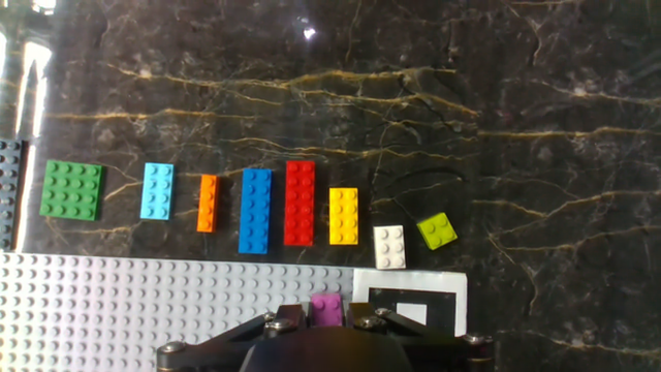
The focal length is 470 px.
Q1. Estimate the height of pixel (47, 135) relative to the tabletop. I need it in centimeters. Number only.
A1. 0

